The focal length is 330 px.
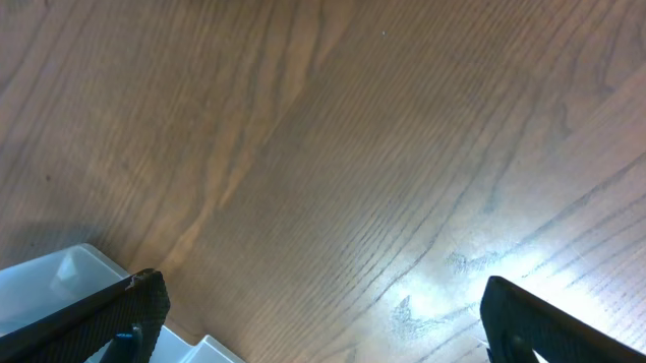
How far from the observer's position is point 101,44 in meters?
0.292

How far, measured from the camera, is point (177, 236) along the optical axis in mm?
324

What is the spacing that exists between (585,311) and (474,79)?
0.207m

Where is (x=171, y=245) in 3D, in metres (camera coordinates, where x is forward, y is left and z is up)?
(0.328, 0.152, -0.064)

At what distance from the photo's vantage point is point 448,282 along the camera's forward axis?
282 millimetres

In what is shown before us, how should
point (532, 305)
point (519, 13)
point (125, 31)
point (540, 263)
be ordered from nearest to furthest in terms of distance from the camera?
1. point (532, 305)
2. point (519, 13)
3. point (540, 263)
4. point (125, 31)

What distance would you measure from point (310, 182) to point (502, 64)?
0.170m

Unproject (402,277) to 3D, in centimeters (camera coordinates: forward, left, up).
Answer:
(28.9, -6.9, -8.3)

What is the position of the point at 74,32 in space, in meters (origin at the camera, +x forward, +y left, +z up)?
(0.295, 0.226, 0.136)

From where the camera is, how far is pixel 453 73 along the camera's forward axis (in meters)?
0.244

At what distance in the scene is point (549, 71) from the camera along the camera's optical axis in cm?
23.3

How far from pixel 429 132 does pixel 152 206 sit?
267mm

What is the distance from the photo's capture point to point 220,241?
1.036 feet

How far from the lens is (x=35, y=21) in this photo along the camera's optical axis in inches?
11.80

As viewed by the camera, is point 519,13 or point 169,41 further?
point 169,41

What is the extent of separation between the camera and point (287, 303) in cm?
31.8

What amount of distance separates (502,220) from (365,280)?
0.405ft

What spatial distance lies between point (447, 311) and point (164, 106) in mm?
310

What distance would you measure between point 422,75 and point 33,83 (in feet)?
1.197

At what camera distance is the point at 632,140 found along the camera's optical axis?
0.233m

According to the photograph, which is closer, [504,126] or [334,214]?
[504,126]

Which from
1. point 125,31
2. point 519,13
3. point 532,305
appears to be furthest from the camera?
point 125,31

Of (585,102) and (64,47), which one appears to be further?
(64,47)
